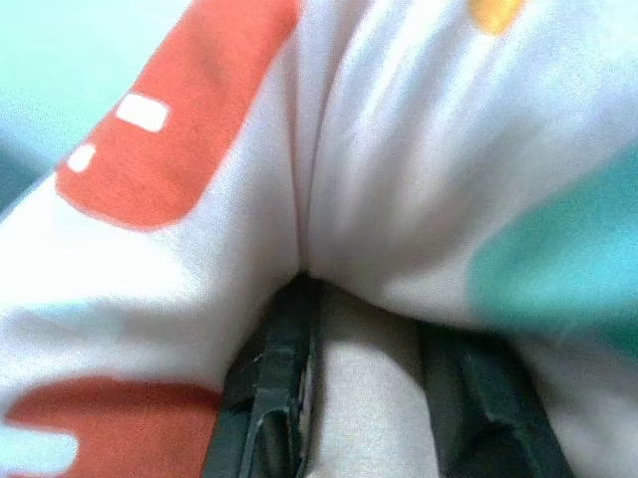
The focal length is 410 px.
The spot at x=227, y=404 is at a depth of 6 centimetres.
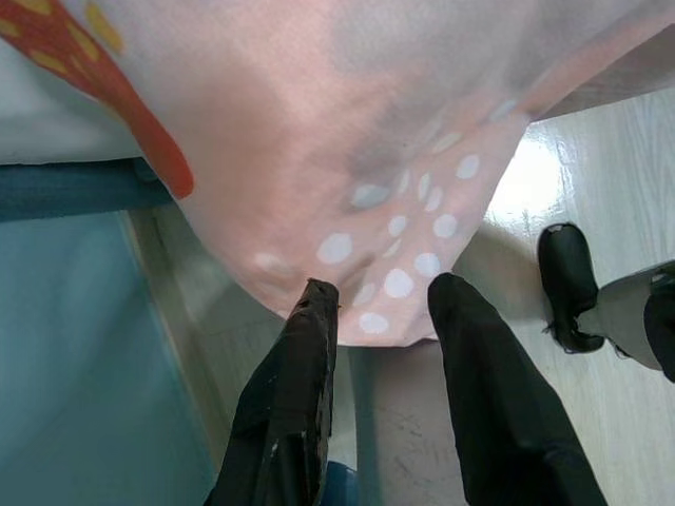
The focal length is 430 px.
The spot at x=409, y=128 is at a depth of 12 centimetres.
